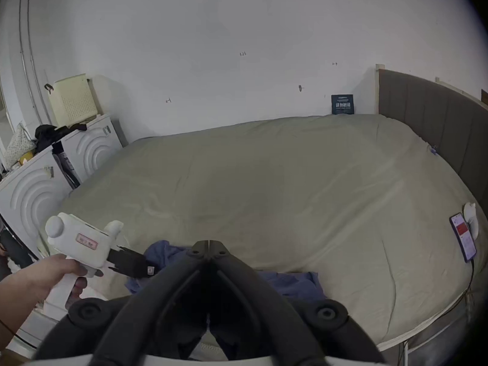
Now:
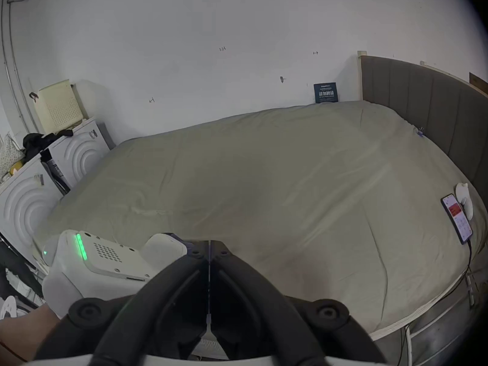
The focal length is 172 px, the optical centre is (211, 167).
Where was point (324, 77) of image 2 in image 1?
[341, 89]
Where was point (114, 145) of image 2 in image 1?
[127, 143]
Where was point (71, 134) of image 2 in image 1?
[84, 129]
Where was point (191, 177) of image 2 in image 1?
[207, 182]
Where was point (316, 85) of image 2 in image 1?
[333, 96]
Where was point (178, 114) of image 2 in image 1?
[194, 116]
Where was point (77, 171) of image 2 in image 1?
[88, 166]
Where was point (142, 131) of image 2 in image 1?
[156, 130]
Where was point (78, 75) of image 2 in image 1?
[94, 70]
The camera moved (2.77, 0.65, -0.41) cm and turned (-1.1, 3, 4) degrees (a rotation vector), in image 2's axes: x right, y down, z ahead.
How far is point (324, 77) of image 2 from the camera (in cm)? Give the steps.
In image 1: (341, 89)
Lens distortion: too large to triangulate
Depth: about 89.5 cm
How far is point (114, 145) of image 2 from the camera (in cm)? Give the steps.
In image 1: (127, 143)
Lens distortion: too large to triangulate
Depth: about 160.5 cm
